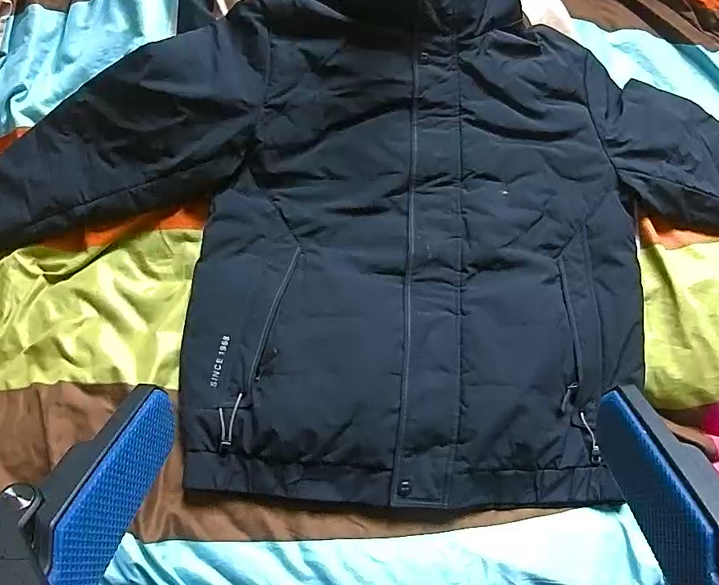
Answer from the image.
**Question:** Estimate the real-world distance between the dark navy padded jacket @ (411, 218) and the striped bedspread @ (50, 300).
[A] 74 cm
[B] 17 cm
[C] 28 cm
[D] 45 cm
**Answer:** [D] 45 cm

**Question:** Estimate the real-world distance between pixel (578, 387) and pixel (203, 291).
[A] 29 cm
[B] 90 cm
[C] 42 cm
[D] 62 cm
**Answer:** [C] 42 cm

**Question:** Estimate the real-world distance between pixel (56, 410) and pixel (67, 384).
[A] 5 cm
[B] 2 cm
[C] 3 cm
**Answer:** [C] 3 cm

**Question:** Estimate the real-world distance between pixel (324, 299) and pixel (510, 277).
[A] 20 cm
[B] 10 cm
**Answer:** [A] 20 cm

